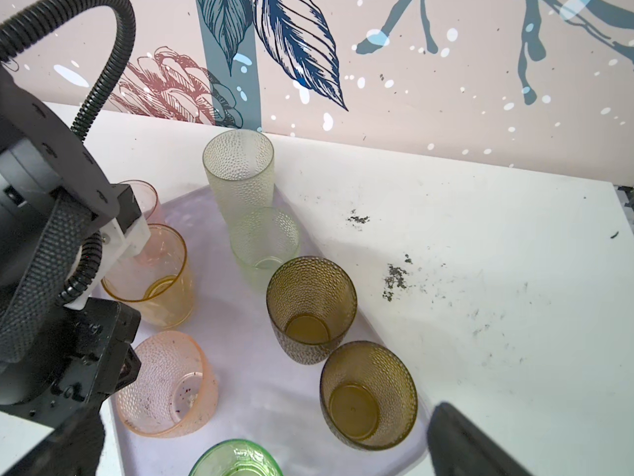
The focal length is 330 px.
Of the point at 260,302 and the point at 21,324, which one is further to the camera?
the point at 260,302

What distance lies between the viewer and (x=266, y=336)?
1.193 ft

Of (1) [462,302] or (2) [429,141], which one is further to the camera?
(2) [429,141]

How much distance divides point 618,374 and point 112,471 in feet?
1.63

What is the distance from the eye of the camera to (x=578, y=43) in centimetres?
42.4

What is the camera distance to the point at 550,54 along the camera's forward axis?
43.6 cm

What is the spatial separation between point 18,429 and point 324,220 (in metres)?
0.40

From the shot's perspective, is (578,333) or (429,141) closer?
(578,333)

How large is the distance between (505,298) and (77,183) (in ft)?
1.43

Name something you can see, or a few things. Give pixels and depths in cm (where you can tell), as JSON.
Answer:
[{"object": "brown tumbler", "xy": [311, 307], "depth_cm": 36.7}, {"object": "amber tumbler", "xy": [153, 282]}, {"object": "tall frosted tumbler", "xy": [239, 170]}, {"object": "short frosted tumbler", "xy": [265, 241]}]

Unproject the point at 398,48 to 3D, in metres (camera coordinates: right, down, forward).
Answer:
(0.103, -0.234, 0.454)

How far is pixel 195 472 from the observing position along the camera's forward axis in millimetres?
229

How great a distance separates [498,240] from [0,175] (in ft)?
1.62

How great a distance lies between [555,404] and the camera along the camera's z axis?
35.9 cm

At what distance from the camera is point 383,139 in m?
0.55

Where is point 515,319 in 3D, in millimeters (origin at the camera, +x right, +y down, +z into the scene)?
(211, 83, 404)

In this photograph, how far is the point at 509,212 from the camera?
1.599ft

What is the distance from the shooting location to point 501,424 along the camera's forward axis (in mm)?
344
